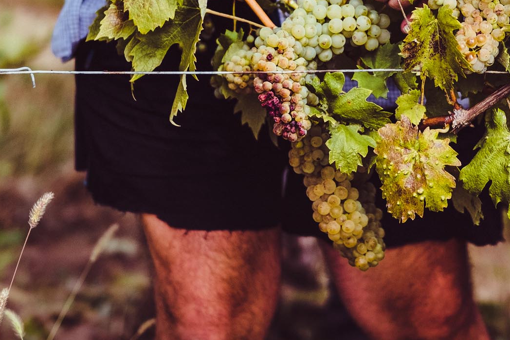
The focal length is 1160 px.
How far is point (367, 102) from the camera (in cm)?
101.1
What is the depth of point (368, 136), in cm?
102.6
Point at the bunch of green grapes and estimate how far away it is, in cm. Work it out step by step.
Location: (340, 203)
Opposite edges: (300, 140), (376, 262)
Apparent size = sqrt((376 - 300)**2 + (262 - 140)**2) = 144 px
True size ~ 13.4 cm
Depth = focal length * true size / apparent size = 1160 * 13.4 / 144 = 107.9 cm
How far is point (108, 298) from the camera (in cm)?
196.4
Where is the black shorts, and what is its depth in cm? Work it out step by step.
Location: (211, 159)
Opposite edges: (76, 115), (499, 239)
Apparent size = sqrt((499 - 76)**2 + (239 - 115)**2) = 441 px
True size ~ 48.2 cm
Depth = focal length * true size / apparent size = 1160 * 48.2 / 441 = 126.8 cm
